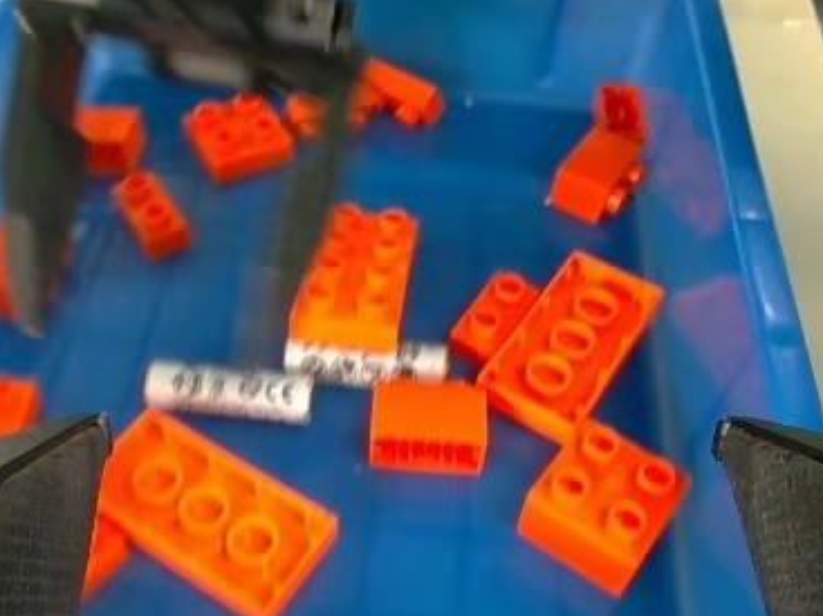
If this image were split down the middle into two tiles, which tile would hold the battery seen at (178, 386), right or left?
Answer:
left
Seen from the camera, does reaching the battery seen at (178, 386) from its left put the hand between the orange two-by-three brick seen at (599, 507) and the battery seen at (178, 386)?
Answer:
no
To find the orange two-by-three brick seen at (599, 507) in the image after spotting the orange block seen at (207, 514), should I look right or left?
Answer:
right
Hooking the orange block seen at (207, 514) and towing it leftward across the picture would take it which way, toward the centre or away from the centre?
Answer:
away from the centre
